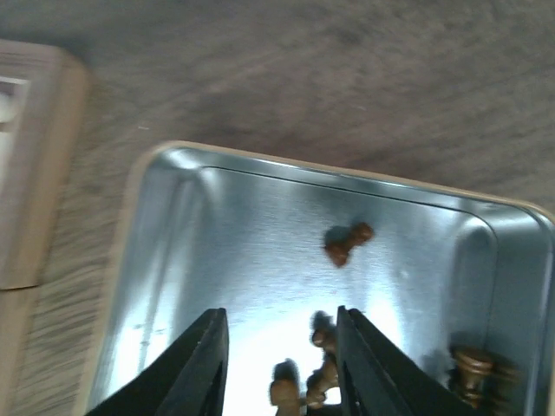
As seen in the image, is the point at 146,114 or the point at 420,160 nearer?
the point at 420,160

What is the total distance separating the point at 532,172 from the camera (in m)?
0.185

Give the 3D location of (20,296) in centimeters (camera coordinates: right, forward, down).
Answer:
(-15.1, 19.8, 5.3)

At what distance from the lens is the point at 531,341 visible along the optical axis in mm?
139

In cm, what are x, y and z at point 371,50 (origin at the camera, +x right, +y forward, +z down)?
(5.8, 20.3, -9.5)

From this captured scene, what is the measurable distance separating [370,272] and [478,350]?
0.065 m

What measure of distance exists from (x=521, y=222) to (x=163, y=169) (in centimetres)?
16.3

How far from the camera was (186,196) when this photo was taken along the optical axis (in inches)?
7.97

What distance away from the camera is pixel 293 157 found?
20.1cm

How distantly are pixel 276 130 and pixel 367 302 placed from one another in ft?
0.366

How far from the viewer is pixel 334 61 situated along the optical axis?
204 mm

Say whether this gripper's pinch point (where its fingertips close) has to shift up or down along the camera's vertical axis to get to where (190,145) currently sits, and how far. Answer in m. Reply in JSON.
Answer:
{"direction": "up", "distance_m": 0.062}

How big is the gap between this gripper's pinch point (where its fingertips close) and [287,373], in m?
0.107

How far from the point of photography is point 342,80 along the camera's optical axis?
20.3 cm

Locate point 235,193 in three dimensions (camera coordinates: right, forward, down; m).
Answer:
(-0.024, 0.199, -0.008)

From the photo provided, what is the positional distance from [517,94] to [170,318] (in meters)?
0.237

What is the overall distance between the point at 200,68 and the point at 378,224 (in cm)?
14.5

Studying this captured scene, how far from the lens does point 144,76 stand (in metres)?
0.217

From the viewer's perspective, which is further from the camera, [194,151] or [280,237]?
[280,237]

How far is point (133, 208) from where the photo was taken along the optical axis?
0.494 feet

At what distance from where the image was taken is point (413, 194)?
0.609ft

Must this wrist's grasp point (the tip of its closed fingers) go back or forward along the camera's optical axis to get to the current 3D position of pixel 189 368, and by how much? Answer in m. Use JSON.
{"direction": "back", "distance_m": 0.031}

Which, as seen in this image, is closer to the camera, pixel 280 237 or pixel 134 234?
pixel 134 234

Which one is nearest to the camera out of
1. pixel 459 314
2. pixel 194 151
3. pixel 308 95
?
pixel 194 151

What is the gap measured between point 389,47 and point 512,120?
0.269ft

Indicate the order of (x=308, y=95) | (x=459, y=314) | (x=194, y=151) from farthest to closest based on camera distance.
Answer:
(x=308, y=95) > (x=459, y=314) > (x=194, y=151)

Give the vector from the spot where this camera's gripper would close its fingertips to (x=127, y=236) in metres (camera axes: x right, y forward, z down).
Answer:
(-0.068, 0.054, -0.022)
